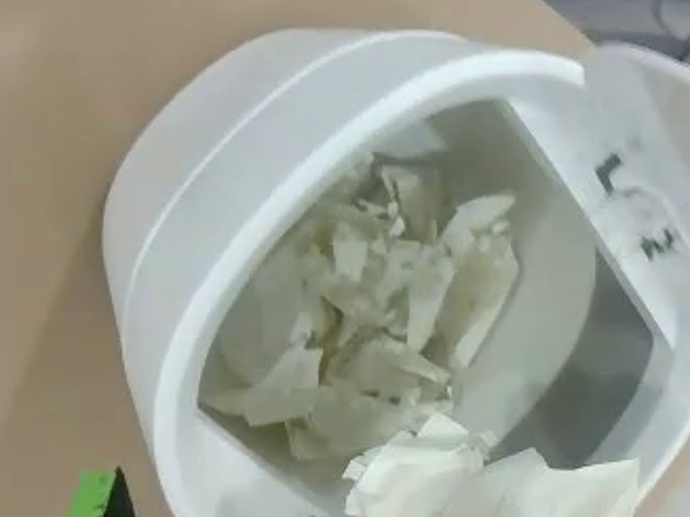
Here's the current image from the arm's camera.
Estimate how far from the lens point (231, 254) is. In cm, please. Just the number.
12.9
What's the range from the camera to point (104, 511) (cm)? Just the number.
12.2
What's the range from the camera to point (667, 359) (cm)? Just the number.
18.6
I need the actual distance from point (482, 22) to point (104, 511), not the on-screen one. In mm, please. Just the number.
226
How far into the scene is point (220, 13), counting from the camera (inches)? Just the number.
9.6
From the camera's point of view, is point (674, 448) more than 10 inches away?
Nope
